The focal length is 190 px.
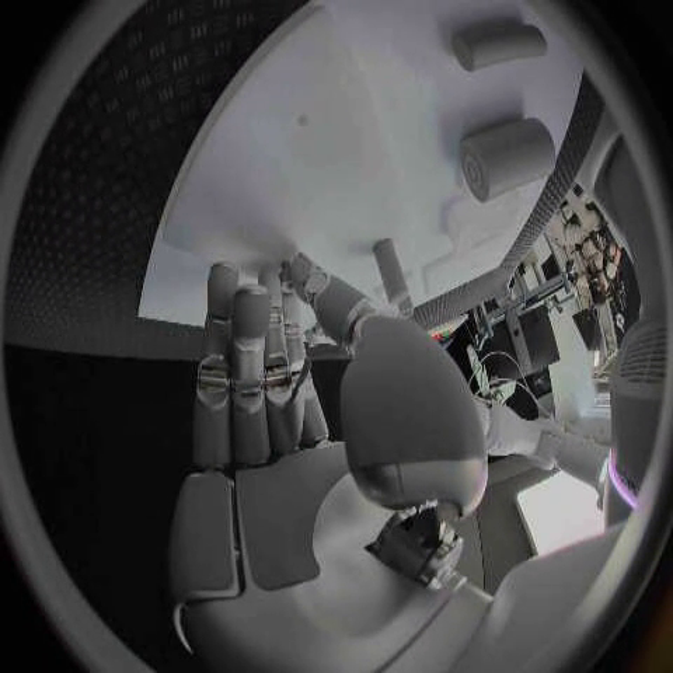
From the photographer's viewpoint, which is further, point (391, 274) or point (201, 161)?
point (391, 274)

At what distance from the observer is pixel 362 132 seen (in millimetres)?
67

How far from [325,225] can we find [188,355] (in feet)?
0.89

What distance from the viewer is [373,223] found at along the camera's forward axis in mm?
119

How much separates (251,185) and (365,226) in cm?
7.8

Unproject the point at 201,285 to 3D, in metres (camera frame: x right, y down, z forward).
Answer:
(-0.098, -0.030, 0.119)

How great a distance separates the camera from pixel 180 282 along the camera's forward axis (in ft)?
0.36

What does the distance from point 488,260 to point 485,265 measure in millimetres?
19

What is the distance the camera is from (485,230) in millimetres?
155

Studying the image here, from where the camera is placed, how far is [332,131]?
0.06 meters

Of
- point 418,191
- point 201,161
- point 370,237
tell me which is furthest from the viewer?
point 370,237

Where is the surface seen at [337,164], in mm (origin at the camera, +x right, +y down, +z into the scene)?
(3, -66, 76)

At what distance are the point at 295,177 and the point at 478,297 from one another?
2.059ft

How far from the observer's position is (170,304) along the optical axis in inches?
4.97

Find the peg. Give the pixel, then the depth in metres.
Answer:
(394,271), 0.122 metres

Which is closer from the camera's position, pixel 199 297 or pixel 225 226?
pixel 225 226

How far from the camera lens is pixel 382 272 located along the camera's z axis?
0.13 m

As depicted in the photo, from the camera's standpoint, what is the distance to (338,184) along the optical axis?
0.282 feet
